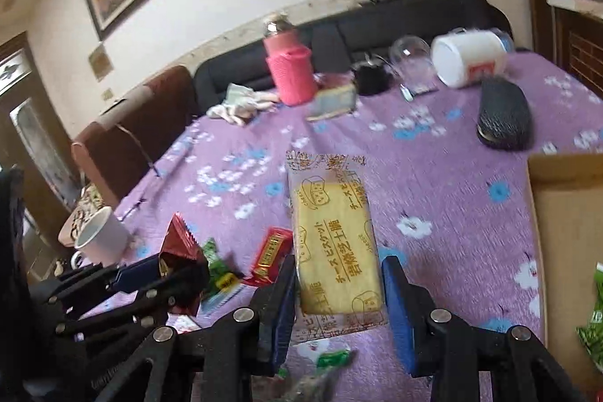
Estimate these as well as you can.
Prompt: What gripper opening do I need for the yellow biscuit packet in cm? Return JSON.
Response: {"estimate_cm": 3.5}

